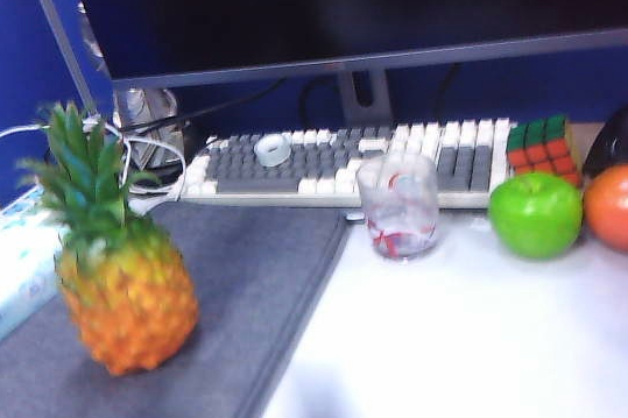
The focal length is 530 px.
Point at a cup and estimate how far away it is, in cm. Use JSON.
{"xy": [385, 186], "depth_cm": 52.0}
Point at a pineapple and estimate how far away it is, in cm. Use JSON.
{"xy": [126, 285], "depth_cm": 40.4}
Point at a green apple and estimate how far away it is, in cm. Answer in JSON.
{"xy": [535, 211], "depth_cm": 46.6}
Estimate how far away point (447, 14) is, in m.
0.514
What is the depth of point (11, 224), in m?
0.719
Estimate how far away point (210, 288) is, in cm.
52.3
